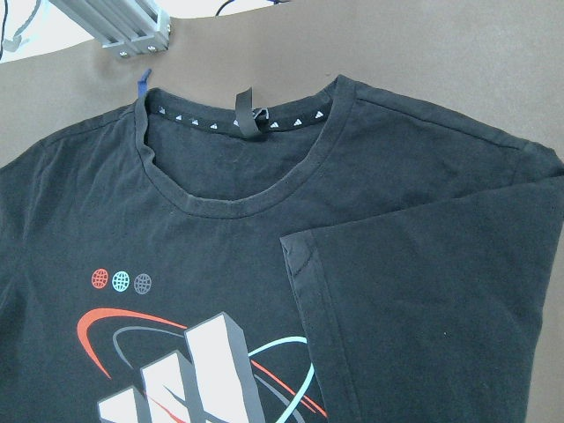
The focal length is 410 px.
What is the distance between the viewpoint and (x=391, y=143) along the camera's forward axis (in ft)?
1.02

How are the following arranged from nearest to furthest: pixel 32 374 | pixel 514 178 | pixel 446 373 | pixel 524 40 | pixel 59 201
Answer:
pixel 446 373 < pixel 514 178 < pixel 524 40 < pixel 32 374 < pixel 59 201

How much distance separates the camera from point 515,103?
0.29 m

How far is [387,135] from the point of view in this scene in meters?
0.31

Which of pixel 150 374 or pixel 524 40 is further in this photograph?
pixel 150 374

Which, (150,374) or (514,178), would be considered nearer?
(514,178)

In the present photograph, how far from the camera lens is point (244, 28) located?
0.38 m

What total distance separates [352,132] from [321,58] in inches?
3.10

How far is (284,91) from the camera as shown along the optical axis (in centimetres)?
35.4

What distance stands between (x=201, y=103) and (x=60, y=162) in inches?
6.29

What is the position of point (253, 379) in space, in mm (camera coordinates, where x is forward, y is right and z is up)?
(306, -22, -127)

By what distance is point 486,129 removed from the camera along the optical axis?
291 mm

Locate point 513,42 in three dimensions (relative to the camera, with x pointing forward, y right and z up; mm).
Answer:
(304, 172, 125)

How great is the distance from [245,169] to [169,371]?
176 mm

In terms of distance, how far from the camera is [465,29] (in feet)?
1.04

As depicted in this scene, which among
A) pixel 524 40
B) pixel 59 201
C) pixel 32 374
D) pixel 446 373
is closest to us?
pixel 446 373

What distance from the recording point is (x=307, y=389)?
0.960 feet

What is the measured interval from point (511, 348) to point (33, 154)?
458 millimetres

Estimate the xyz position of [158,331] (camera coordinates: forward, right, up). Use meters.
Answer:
(0.339, -0.104, -0.101)

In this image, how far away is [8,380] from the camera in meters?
0.36

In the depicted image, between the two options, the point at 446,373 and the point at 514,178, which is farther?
the point at 514,178

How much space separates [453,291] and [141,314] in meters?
0.25

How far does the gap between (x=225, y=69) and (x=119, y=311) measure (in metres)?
0.24
